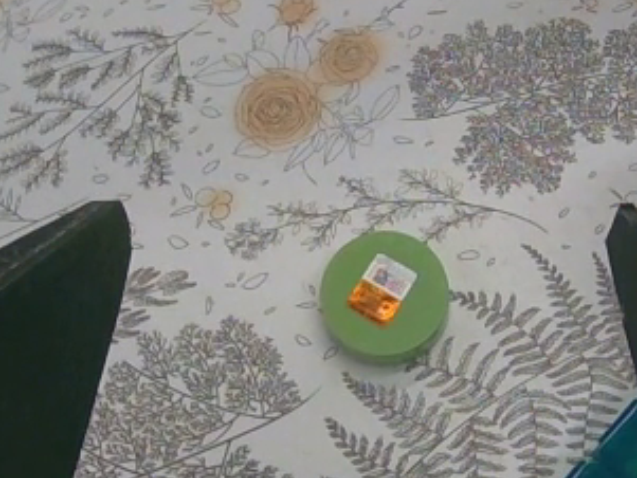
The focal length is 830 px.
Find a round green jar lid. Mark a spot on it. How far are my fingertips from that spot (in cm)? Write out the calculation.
Where the fingertips would meet: at (369, 226), depth ≈ 14.9 cm
Round green jar lid: at (390, 341), depth ≈ 30.7 cm
Forward = object depth - fingertip depth = 30.7 - 14.9 = 15.8 cm
Right of the fingertips ≈ 0.6 cm
Down from the fingertips ≈ 6.2 cm
Total distance = √(forward² + right² + down²) = √(15.8² + 0.6² + 6.2²) = 17.0 cm
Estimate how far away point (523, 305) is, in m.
0.326
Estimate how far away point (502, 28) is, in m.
0.387
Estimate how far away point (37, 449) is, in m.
0.112
